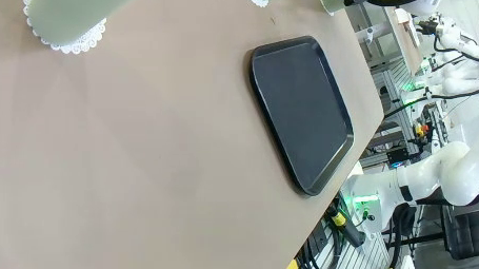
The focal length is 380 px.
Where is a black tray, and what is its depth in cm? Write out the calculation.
Position in the image: (293, 82)
Edge pixels: (277, 44), (331, 174)
Size in pixels = √((331 − 277)² + (174 − 44)²) = 141 px
True size ≈ 26.1 cm
Distance = focal length × true size / size in pixels = 380 × 26.1 / 141 = 70.3 cm
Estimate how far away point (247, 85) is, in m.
0.560
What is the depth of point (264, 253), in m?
0.502
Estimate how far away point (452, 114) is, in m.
3.022
